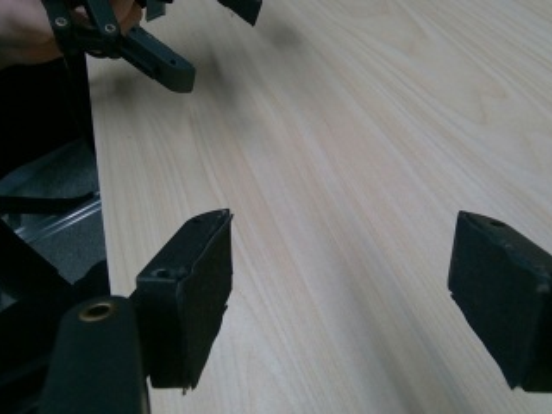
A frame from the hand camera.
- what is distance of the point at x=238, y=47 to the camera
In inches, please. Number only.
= 12.8
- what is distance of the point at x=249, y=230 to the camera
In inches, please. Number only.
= 8.7
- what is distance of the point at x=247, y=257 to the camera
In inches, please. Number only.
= 8.3
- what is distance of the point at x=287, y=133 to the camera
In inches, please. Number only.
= 9.9
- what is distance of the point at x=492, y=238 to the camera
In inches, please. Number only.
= 3.2
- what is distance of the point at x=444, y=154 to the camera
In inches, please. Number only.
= 7.9
